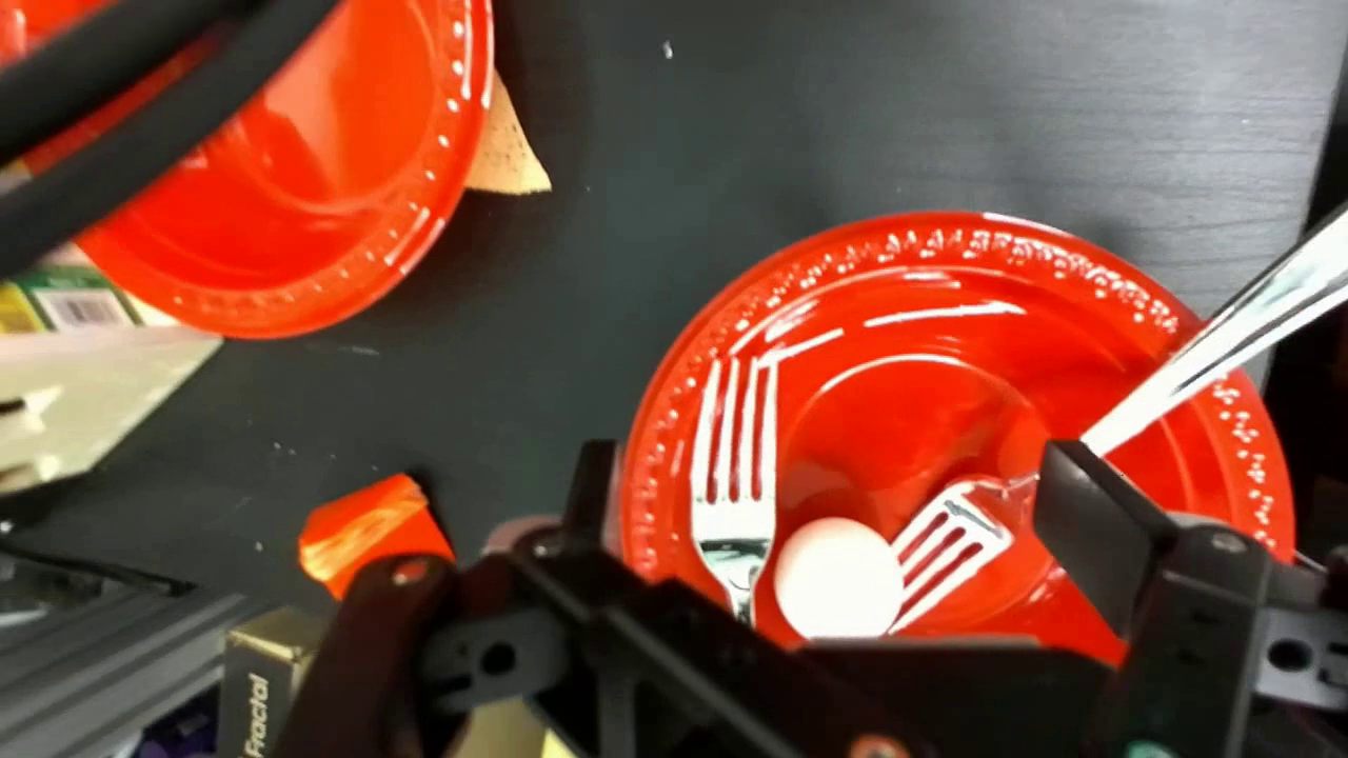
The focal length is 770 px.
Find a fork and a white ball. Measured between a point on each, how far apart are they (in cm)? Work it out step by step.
Fork: at (1170, 386), depth ≈ 17.7 cm
White ball: at (840, 576), depth ≈ 24.2 cm
Gap across the image ≈ 8.6 cm
Depth gap = 24.2 − 17.7 = 6.5 cm
Distance = √(gap across the image² + depth gap²) = √(8.6² + 6.5²) = 10.8 cm
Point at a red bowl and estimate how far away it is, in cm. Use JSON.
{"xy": [907, 422], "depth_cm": 25.1}
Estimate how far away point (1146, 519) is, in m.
0.126
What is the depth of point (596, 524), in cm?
12.5
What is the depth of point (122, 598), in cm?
39.8
